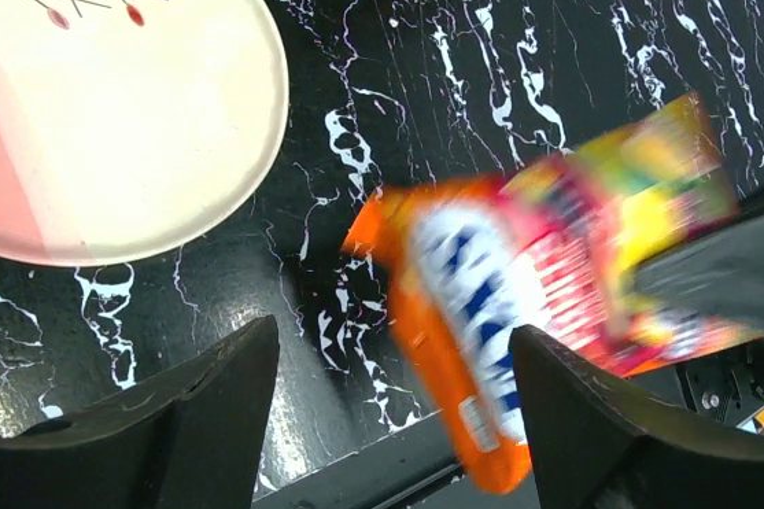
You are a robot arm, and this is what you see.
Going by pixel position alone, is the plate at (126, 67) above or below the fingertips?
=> above
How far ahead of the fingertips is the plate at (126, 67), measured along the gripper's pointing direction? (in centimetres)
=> 17.8 centimetres
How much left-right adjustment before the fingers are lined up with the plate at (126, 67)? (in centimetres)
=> left: 14.7 centimetres
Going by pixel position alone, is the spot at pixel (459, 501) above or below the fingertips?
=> below
